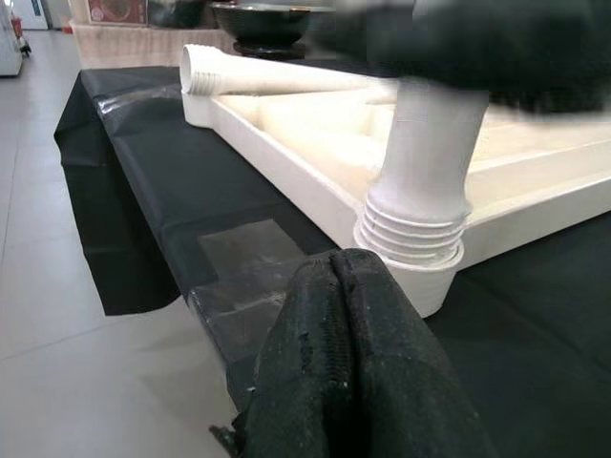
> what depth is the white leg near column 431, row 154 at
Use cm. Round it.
Roughly 16 cm.
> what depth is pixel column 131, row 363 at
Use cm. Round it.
Roughly 91 cm.
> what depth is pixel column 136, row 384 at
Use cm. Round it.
Roughly 86 cm.
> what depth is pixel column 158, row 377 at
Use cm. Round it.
Roughly 88 cm.
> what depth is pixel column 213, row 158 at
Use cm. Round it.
Roughly 35 cm.
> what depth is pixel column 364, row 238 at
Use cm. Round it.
Roughly 19 cm.
